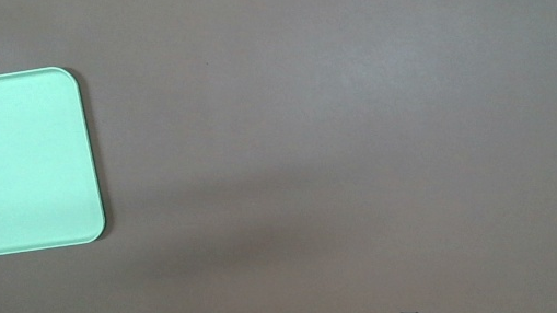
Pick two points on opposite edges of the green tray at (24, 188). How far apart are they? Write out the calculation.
Actual span ≈ 26.6 cm
Opposite edges: (4, 75), (29, 249)
Apparent span = √((29 − 4)² + (249 − 75)²) = 176 px
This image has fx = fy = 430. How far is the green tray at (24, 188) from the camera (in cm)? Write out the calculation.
Depth = focal length × actual span ÷ apparent span = 430 × 26.6 ÷ 176 = 65.0 cm
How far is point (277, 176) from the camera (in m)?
0.631
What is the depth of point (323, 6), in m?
0.600
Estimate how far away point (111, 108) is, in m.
0.625
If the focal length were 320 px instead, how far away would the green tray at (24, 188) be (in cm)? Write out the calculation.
Depth = focal length × actual span ÷ apparent span = 320 × 26.6 ÷ 176 = 48.4 cm
